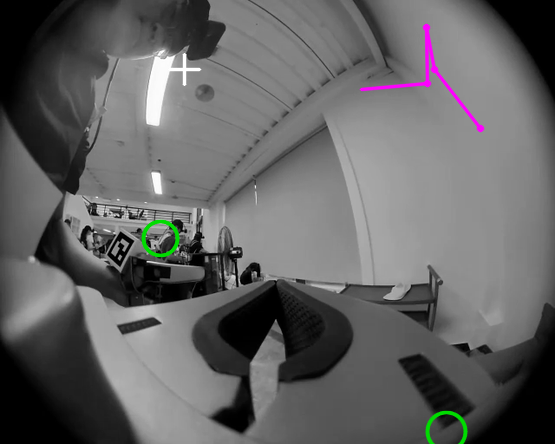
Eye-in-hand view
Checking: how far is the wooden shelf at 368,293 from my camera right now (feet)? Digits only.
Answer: 2.2
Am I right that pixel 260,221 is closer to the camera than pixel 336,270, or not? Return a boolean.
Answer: False
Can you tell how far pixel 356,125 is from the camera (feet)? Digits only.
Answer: 3.4
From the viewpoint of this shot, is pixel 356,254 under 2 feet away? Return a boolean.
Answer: False
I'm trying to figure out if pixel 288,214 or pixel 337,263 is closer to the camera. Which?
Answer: pixel 337,263
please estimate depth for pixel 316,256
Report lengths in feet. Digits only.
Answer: 4.8
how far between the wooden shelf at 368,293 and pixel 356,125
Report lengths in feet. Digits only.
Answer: 4.8
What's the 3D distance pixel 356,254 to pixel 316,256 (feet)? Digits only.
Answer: 1.5
